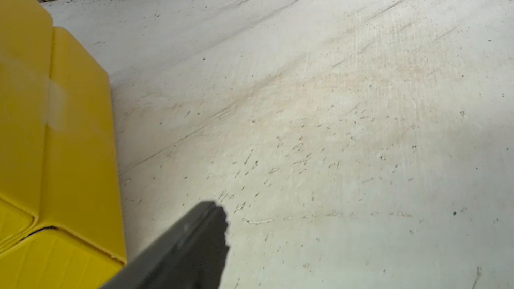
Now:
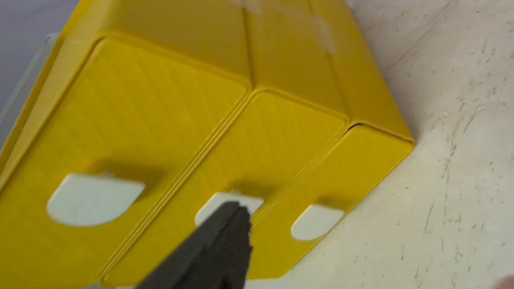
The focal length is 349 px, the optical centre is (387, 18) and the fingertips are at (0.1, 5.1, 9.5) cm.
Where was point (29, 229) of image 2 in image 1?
out of view
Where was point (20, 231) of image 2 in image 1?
out of view
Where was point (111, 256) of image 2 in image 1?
out of view
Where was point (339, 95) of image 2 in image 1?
[39, 185]
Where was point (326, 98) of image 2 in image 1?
[14, 184]
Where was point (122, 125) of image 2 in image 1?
out of view
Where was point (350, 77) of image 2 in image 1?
[67, 165]
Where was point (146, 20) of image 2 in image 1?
out of view
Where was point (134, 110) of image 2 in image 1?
out of view
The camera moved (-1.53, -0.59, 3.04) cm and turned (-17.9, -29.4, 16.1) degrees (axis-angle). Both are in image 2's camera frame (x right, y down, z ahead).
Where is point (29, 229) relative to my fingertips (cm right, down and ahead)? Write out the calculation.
In image 1: out of view, so can't triangulate
Depth: about 18.3 cm
Right of the camera: about -18.8 cm
Down from the camera: about 10.4 cm
From the fingertips = (right, down, depth) - fingertips = (-18.8, 10.4, 18.3) - (0.1, 5.1, 9.5) = (-18.9, 5.3, 8.8) cm
Between the fingers? no
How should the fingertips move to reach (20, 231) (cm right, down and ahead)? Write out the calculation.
In image 1: out of view, so can't triangulate
Depth: about 18.2 cm
Right of the camera: about -19.2 cm
Down from the camera: about 10.4 cm
From the fingertips = (right, down, depth) - fingertips = (-19.2, 10.4, 18.2) - (0.1, 5.1, 9.5) = (-19.3, 5.3, 8.7) cm
Between the fingers? no
